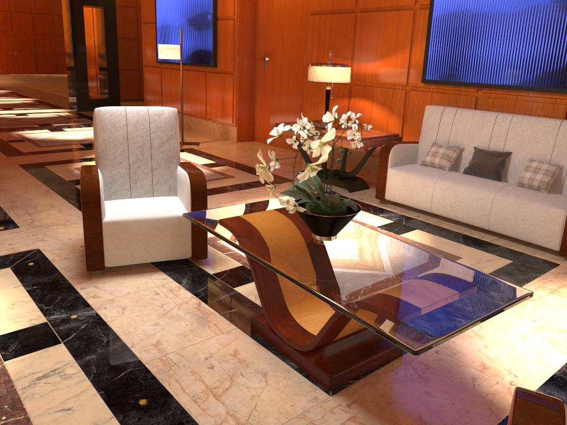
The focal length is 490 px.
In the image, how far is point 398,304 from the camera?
174 centimetres

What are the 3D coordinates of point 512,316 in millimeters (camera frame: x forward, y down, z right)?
(2693, 681, 1257)

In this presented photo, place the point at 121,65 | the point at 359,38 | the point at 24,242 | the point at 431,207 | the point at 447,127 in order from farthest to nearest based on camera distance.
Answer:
the point at 121,65 > the point at 359,38 > the point at 447,127 > the point at 431,207 > the point at 24,242

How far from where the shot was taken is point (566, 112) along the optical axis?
13.3ft

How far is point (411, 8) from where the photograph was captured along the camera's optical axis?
501cm

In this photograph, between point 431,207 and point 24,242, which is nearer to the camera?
point 24,242

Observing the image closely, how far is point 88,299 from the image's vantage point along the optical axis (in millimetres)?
2698

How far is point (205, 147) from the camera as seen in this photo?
7.24m

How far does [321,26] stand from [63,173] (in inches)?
136

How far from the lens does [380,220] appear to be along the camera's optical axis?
4236 mm

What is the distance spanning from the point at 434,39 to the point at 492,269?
2497mm

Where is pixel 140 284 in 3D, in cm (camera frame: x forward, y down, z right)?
(290, 54, -84)

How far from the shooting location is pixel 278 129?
2128 mm

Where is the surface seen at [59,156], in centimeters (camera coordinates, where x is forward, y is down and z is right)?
(621, -46, -284)

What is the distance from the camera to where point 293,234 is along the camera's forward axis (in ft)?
7.87

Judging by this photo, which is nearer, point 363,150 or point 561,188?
point 561,188

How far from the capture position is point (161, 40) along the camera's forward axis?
29.4ft

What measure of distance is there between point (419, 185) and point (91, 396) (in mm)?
3220

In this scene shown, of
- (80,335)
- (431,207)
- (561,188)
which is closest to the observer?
(80,335)

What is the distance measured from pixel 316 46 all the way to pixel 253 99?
6.41 feet

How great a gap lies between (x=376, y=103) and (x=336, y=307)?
4124 millimetres

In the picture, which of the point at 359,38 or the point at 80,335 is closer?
the point at 80,335

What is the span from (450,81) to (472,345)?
9.87ft
